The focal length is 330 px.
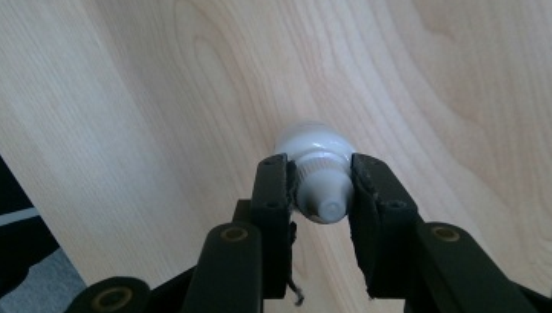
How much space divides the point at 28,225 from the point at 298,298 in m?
0.251

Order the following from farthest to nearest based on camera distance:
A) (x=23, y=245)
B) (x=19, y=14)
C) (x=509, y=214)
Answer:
(x=23, y=245), (x=509, y=214), (x=19, y=14)

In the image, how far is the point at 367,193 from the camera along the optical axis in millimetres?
86

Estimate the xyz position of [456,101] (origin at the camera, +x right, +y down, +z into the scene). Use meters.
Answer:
(0.104, -0.032, 0.186)

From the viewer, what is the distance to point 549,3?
0.581 feet

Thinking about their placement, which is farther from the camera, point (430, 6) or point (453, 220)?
point (453, 220)

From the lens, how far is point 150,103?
0.184 m

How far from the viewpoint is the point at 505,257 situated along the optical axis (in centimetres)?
20.4

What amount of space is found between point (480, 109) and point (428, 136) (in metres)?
0.034

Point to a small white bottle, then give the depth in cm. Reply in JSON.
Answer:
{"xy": [318, 165], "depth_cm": 10.0}

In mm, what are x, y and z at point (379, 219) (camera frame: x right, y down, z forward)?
(24, 15, 76)

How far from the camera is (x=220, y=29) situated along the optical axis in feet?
0.583

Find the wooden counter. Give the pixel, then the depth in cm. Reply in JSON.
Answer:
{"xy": [467, 96], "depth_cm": 18.6}

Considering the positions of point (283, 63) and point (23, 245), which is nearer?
point (283, 63)

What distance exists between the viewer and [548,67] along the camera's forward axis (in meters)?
0.183

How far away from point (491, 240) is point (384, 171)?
0.159 metres

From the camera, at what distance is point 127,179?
0.191 m

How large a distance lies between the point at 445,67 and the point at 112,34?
18.1cm

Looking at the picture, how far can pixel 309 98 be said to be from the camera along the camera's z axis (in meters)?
0.185
